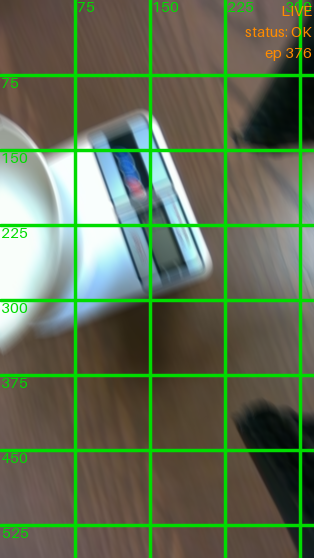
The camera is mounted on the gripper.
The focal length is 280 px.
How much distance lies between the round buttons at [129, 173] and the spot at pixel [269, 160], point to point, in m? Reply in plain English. Around 0.119 m, point to point.
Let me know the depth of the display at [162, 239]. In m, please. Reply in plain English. 0.239 m.
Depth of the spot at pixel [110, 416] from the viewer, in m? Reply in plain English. Somewhere near 0.259 m.
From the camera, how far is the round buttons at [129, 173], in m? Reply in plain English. It's about 0.247 m away.
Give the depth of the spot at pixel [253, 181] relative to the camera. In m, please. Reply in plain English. 0.240 m from the camera.
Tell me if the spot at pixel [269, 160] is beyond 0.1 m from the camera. Yes.
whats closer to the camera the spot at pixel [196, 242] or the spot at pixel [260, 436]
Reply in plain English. I'd say the spot at pixel [260, 436].
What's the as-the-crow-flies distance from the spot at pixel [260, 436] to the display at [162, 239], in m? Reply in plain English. Roughly 0.176 m in a straight line.
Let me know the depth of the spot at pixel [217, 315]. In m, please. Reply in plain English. The camera is 0.242 m from the spot at pixel [217, 315].
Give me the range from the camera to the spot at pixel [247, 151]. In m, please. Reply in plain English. 0.243 m from the camera.
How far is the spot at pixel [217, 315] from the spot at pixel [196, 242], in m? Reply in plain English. Looks like 0.064 m.
